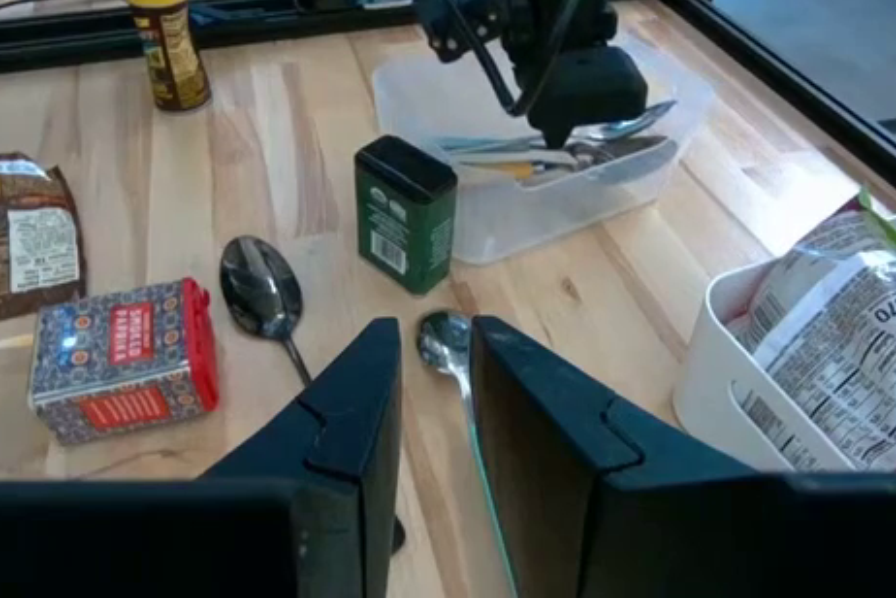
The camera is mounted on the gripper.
Query: In the picture, is moving to the brown packet located at (26, 268) from the centre a move away from or towards the left edge?
Result: towards
Query: In a right-to-left scan of the image, is the red printed box located at (125, 367) met after or before the midpoint?
Result: after
